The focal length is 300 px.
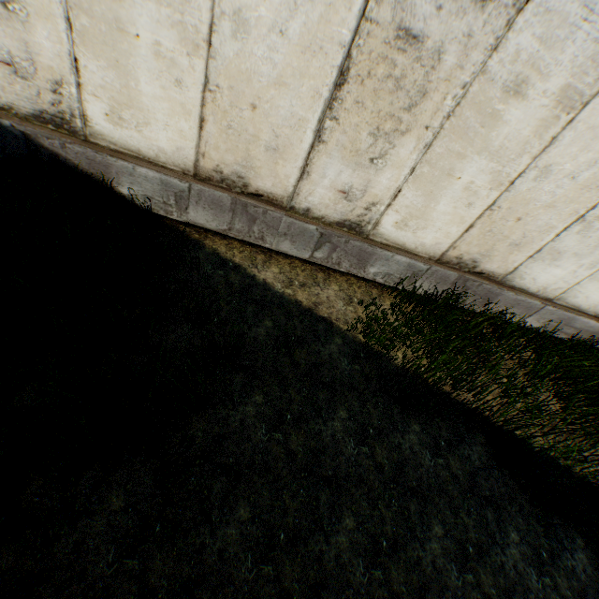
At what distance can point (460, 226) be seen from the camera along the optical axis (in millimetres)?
4172

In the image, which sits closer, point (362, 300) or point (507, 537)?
point (507, 537)

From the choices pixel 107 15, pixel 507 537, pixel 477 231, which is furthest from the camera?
pixel 477 231

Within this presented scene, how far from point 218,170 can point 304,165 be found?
3.50ft

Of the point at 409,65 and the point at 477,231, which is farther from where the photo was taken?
the point at 477,231

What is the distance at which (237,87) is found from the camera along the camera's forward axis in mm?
3041

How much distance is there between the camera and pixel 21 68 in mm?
2986

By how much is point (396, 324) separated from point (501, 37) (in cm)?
344

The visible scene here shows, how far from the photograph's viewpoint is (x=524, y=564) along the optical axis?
3123 mm

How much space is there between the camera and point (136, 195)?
145 inches

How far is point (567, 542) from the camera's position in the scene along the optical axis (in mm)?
3459

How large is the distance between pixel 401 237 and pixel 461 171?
3.55ft

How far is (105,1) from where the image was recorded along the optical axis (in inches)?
102

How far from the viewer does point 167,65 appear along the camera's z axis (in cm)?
292

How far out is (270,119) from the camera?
10.7 feet

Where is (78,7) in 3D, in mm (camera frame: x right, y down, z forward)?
(-1950, -2569, 2639)

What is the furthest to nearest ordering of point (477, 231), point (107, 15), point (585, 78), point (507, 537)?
point (477, 231), point (507, 537), point (585, 78), point (107, 15)

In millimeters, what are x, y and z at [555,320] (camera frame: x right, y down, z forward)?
(4778, 393, 5590)

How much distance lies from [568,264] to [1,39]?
744 cm

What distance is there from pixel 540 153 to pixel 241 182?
351 cm

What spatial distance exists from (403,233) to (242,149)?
8.00 ft

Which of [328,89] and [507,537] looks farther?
[507,537]

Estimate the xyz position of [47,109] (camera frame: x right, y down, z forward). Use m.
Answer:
(-2.74, -2.06, 3.26)
